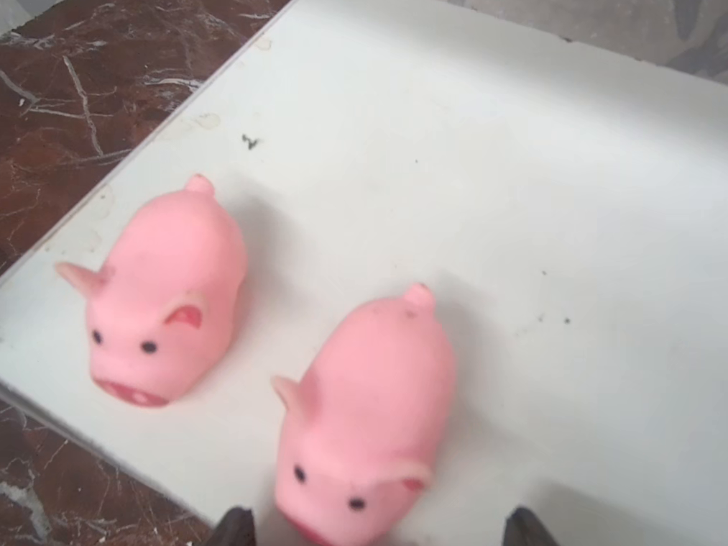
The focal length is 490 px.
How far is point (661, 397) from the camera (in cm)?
11.6
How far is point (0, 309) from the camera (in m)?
0.127
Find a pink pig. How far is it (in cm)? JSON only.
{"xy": [162, 289], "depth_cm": 10.2}
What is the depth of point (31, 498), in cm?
25.3
